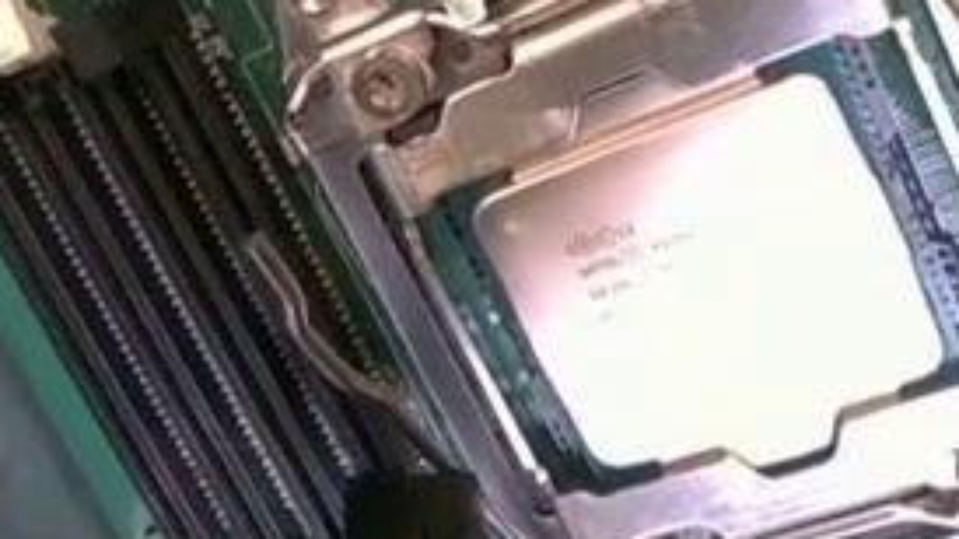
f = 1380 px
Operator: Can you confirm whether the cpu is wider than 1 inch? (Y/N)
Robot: Y
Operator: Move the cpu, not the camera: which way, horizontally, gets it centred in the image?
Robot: left
